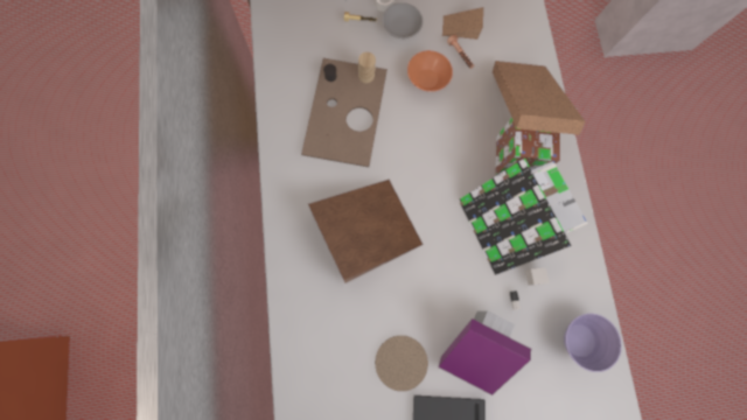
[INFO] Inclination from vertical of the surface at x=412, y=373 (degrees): 90
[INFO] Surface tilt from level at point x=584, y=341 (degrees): 0
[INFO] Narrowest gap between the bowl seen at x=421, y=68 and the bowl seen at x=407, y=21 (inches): 1.8
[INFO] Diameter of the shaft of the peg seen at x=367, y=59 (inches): 1.3
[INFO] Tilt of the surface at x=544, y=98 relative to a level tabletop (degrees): 38
